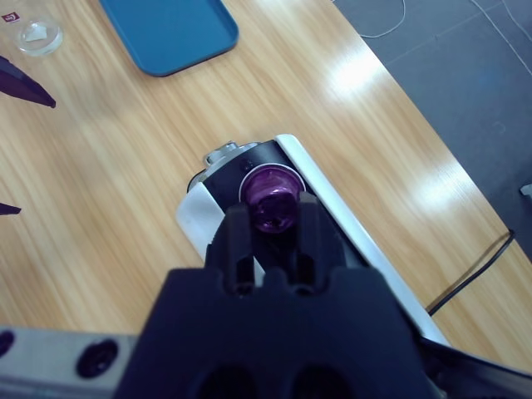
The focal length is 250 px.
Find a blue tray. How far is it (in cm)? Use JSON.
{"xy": [167, 35], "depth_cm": 37.5}
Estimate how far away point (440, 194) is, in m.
0.401
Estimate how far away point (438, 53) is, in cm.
140.7
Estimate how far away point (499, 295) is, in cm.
38.6
